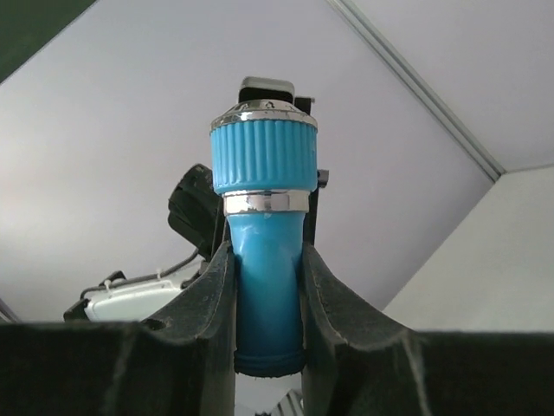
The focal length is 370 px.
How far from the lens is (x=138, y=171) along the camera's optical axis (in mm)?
813

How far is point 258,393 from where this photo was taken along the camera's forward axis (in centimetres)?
84.9

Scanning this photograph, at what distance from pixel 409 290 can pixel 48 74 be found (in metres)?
0.900

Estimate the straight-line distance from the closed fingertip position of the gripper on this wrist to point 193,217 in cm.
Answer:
21.7

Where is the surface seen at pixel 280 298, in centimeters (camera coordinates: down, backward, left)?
(2.7, -11.3, -0.1)

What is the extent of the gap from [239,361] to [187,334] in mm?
48

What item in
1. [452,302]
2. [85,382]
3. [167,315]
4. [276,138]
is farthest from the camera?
[452,302]

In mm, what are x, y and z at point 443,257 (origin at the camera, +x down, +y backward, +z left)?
(107, -798, -357)

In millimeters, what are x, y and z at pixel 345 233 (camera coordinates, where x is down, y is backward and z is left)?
(60, -880, -162)

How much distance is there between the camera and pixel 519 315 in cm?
52.6

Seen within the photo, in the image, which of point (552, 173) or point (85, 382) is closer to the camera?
point (85, 382)

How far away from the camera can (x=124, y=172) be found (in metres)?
0.809

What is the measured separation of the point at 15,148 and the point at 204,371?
0.911 m

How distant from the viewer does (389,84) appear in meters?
0.902

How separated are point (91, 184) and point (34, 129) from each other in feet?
0.539

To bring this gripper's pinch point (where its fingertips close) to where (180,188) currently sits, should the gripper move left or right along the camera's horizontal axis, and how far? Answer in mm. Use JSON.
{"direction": "left", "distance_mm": 87}

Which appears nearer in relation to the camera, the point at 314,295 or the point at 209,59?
the point at 314,295

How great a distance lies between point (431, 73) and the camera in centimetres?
84.9

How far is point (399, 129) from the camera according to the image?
2.964 ft

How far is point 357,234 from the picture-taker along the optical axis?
88.4cm

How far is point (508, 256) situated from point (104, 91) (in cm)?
86.2

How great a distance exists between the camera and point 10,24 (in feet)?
4.783

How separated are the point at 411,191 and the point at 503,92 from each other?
283mm

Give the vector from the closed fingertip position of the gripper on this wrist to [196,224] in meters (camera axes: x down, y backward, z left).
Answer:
(-0.001, -0.206, 0.074)

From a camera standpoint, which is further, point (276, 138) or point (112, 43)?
point (112, 43)

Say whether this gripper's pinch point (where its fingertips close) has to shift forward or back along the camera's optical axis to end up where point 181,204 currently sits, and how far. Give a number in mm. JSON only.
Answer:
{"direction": "forward", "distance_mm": 197}

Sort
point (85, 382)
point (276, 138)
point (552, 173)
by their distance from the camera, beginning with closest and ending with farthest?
point (85, 382) → point (276, 138) → point (552, 173)
